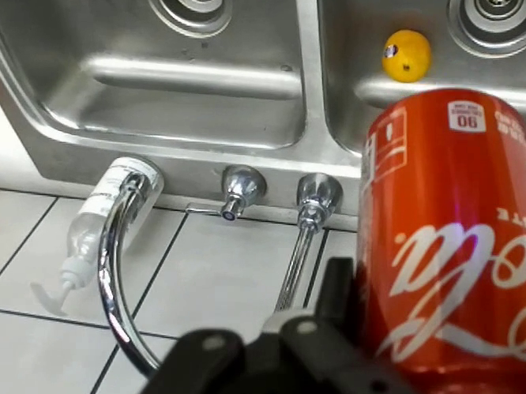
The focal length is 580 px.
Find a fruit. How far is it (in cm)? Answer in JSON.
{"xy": [406, 52], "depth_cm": 66.3}
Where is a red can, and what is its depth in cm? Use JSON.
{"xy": [465, 322], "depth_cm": 12.8}
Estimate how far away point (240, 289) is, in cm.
72.7
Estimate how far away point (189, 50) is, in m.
0.773
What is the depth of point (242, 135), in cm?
73.0
